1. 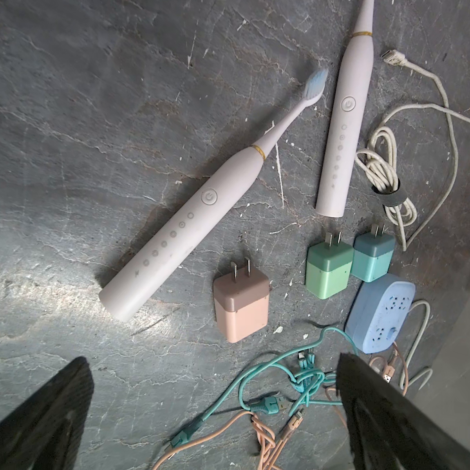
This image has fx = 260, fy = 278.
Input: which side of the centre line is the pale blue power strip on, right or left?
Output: Right
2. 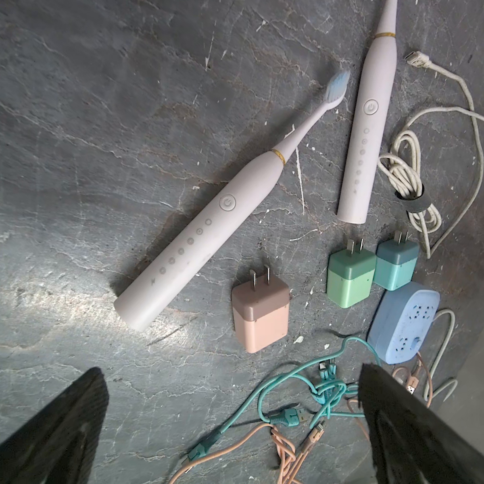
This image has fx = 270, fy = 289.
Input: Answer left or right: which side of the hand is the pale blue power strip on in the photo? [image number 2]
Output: Right
